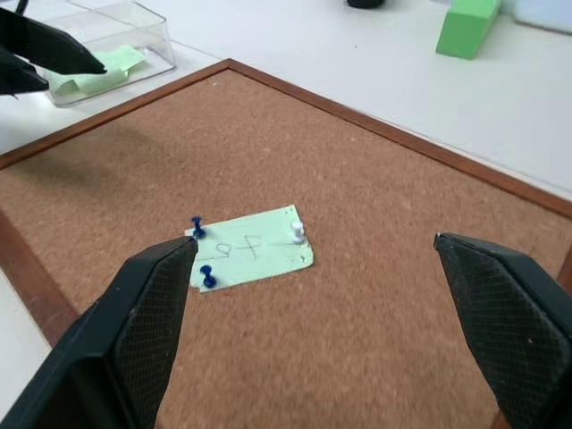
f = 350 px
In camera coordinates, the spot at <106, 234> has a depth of 0.233 metres.
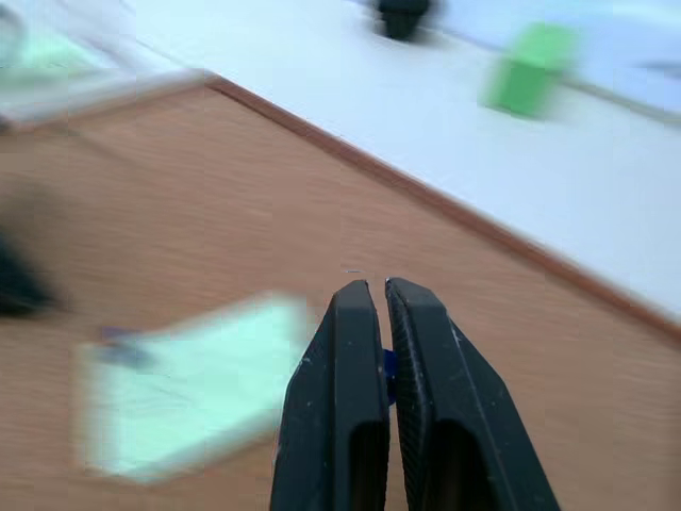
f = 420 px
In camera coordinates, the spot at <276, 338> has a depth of 0.170 metres.
